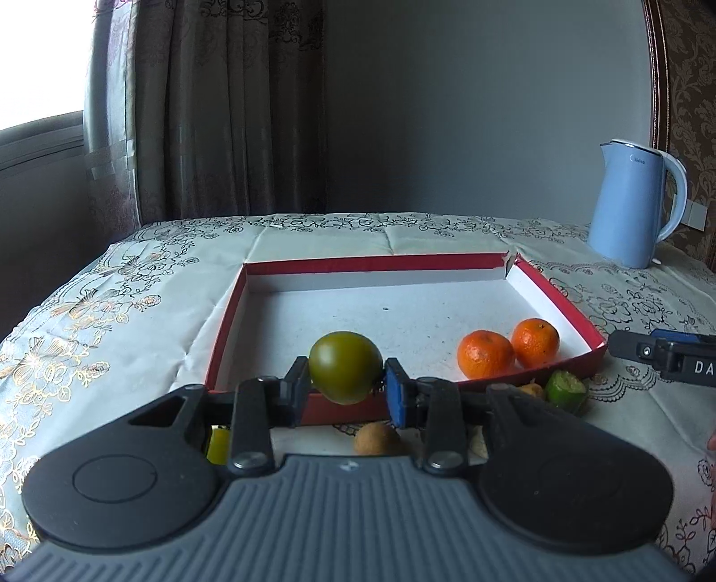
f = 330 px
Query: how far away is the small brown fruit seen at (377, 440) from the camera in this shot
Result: 16.9cm
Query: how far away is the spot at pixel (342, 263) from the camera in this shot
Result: 35.4cm
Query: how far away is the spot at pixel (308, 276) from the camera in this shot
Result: 35.0cm
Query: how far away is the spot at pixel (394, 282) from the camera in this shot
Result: 36.5cm
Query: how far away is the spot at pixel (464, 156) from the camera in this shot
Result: 107.4cm
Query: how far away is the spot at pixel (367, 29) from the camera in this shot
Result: 100.8cm
